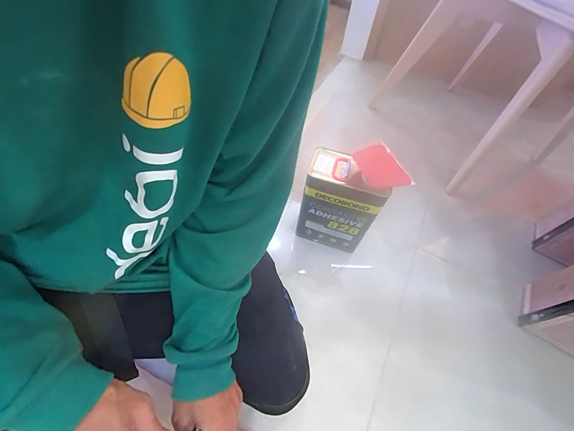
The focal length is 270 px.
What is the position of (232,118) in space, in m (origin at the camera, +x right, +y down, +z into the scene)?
(-0.045, -0.081, 0.220)

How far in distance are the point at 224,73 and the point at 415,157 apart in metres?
1.035

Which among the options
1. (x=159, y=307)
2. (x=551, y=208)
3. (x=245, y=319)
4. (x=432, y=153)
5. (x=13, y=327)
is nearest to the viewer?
(x=13, y=327)

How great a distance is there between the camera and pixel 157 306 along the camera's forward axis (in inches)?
13.93

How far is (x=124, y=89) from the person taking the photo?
17.6 centimetres

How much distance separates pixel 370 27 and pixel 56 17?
4.323 ft

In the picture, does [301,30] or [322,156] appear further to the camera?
[322,156]

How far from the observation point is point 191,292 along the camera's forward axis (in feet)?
1.053

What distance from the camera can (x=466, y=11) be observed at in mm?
693

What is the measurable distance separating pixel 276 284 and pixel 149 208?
25.0cm

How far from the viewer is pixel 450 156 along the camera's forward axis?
3.076ft

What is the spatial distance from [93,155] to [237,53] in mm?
146

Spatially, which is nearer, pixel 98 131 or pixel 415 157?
pixel 98 131

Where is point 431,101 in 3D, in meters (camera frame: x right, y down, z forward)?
(0.618, -0.487, 1.139)

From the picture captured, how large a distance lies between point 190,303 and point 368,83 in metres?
1.254

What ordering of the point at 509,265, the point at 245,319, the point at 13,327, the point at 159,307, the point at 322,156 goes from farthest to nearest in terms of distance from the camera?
the point at 509,265 > the point at 322,156 > the point at 245,319 > the point at 159,307 > the point at 13,327

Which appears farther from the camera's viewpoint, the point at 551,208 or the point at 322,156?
the point at 551,208

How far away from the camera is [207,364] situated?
0.324 metres

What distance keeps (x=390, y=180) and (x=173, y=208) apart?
0.399m

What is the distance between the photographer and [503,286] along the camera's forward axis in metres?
0.677

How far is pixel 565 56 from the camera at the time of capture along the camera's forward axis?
489 mm

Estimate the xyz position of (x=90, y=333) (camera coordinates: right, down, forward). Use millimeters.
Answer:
(-233, 140, 315)

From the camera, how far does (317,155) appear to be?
21.93 inches
